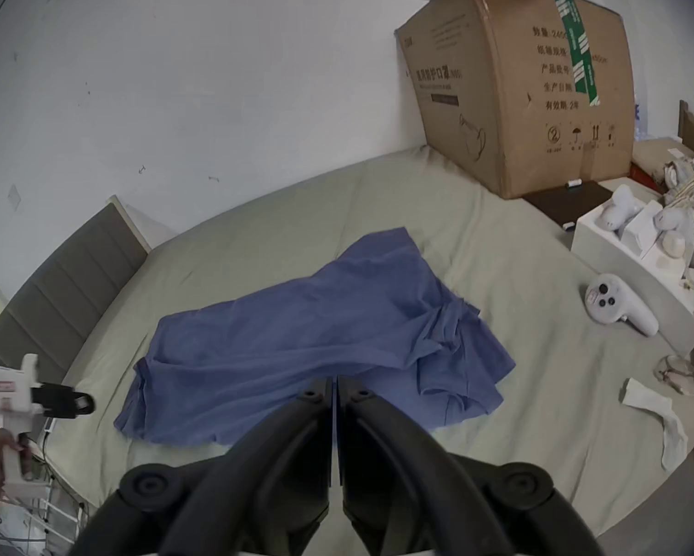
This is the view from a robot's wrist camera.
Input: How far are the shirt near (297, 328) and the large cardboard box near (520, 85) from each other, in cm? A rough figure will do. Write numbers in words.
Output: Sixty-three centimetres
Input: How far are the surface at (543, 268) and the surface at (480, 347) from each other, in cm? A rough figure will do. Write numbers in words.
Output: Twenty centimetres
Input: How far are the surface at (188, 332) and the surface at (250, 197) from each other, in cm? A rough figure will do. Write numbers in words.
Output: Seventy-seven centimetres
Input: How far are the surface at (240, 325) and the surface at (245, 217) from each other, in cm? A rough figure will do. Write numbers in words.
Output: Fifty-nine centimetres
Input: What depth does the camera see the large cardboard box near (520, 85) at, in cm? A rough figure will do. Write numbers in words.
Output: Thirty-five centimetres
